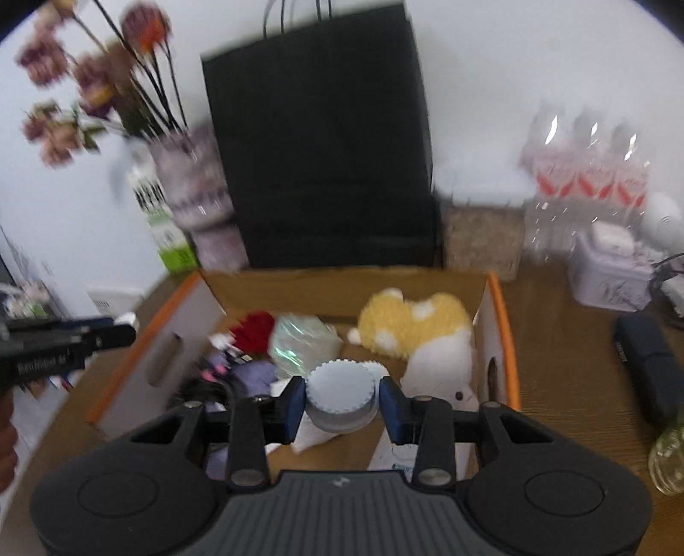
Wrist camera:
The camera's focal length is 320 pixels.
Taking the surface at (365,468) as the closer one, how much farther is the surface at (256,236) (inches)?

7.5

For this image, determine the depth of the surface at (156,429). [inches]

2.8

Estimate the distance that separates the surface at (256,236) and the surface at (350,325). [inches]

7.2

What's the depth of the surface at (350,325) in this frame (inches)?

13.8

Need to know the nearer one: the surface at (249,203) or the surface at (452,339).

surface at (452,339)

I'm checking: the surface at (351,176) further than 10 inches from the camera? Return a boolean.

true

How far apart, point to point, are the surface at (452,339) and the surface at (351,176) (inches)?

7.9

